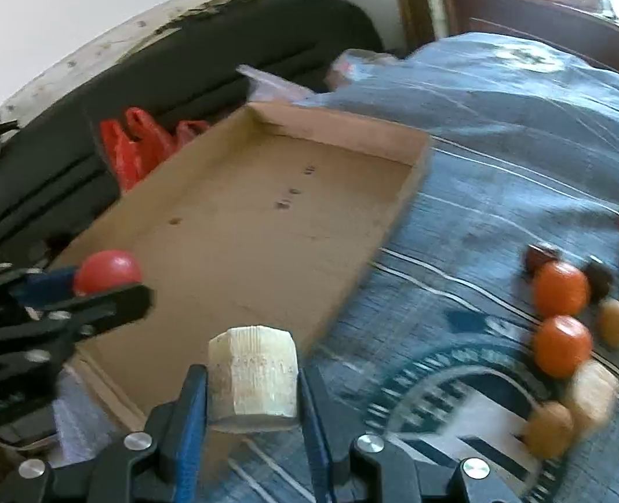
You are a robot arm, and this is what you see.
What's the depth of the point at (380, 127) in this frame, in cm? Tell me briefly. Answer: Around 30.4 centimeters.
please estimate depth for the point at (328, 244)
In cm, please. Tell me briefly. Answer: 25.4 centimeters, roughly.
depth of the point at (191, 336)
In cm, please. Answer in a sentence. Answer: The camera is 21.6 centimeters from the point at (191, 336).
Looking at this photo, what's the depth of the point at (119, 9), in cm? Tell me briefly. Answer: 94.1 centimeters, roughly.
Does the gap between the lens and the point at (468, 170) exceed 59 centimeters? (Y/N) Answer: N.
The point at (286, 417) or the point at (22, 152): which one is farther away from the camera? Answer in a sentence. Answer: The point at (22, 152) sits farther back.
